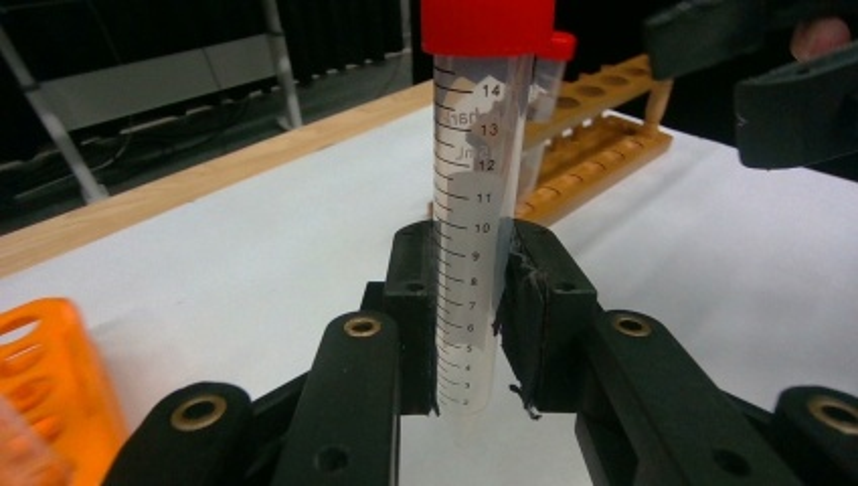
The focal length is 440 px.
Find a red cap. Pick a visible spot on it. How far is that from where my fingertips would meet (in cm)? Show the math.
Where the fingertips would meet: pixel (466, 272), depth ≈ 11.4 cm
Red cap: pixel (472, 27), depth ≈ 6.1 cm
Ahead = object depth - fingertip depth = 6.1 - 11.4 = -5.3 cm
Right of the fingertips ≈ -0.4 cm
Down from the fingertips ≈ -3.8 cm
Straight-line distance = √(ahead² + right² + down²) = √((-5.3)² + (-0.4)² + (-3.8)²) = 6.5 cm
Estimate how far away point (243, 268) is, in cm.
29.7
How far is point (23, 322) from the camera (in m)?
0.203
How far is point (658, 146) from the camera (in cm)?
39.6
